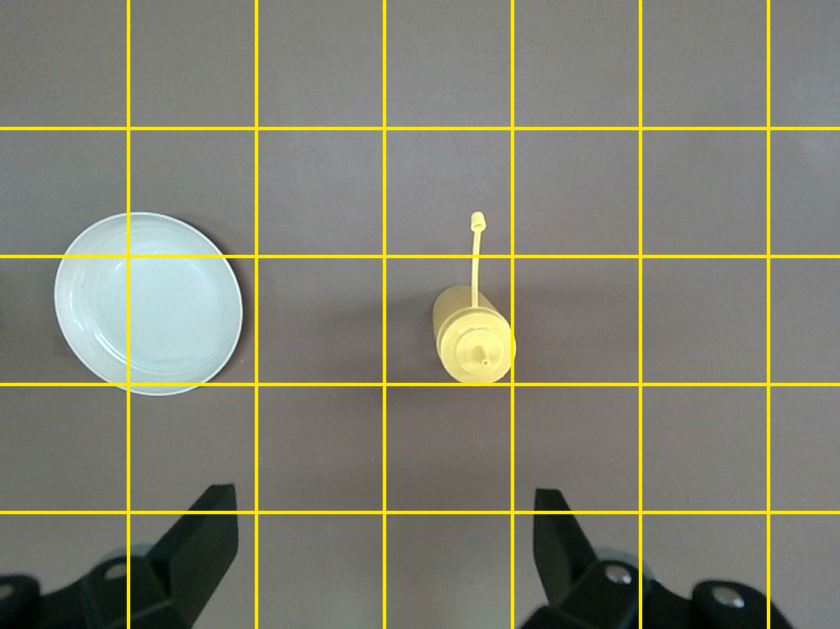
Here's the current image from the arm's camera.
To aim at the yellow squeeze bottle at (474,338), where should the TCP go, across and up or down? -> 2 inches to the right, 1 inch up
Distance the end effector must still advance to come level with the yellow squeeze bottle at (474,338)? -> 9 inches
